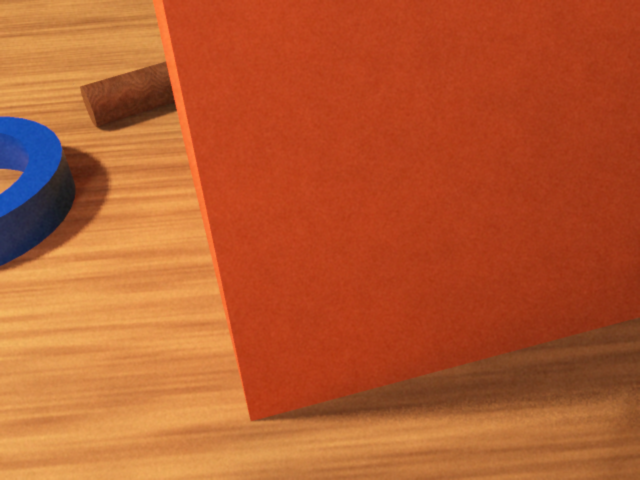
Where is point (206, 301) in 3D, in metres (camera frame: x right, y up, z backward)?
(-0.048, -0.026, -0.291)

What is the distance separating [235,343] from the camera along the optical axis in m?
0.216

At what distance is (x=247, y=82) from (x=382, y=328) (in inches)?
4.12

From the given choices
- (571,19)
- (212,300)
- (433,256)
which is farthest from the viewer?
(212,300)

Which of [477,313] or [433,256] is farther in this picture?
[477,313]

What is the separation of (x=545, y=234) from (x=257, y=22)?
0.123 meters

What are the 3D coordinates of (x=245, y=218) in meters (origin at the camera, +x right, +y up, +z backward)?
(-0.020, 0.006, -0.186)

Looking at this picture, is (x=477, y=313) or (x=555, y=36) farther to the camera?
(x=477, y=313)

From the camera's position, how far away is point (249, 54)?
6.19 inches

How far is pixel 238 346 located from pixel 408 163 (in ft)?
0.263

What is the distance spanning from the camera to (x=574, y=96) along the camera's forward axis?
191mm

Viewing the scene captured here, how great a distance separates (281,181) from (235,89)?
0.099 ft

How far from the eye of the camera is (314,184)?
18.6 cm

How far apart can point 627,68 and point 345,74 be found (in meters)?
0.083

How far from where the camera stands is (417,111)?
0.180 meters

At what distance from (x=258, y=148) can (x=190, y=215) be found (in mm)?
171

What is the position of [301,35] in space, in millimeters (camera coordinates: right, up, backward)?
(-4, 47, -158)

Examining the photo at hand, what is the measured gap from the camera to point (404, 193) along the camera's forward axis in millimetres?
196

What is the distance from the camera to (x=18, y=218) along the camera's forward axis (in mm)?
312

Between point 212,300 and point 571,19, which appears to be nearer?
point 571,19

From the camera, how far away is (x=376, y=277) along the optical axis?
8.47 inches

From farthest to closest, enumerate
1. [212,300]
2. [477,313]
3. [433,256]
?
[212,300]
[477,313]
[433,256]

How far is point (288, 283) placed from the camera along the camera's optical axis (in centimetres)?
20.6
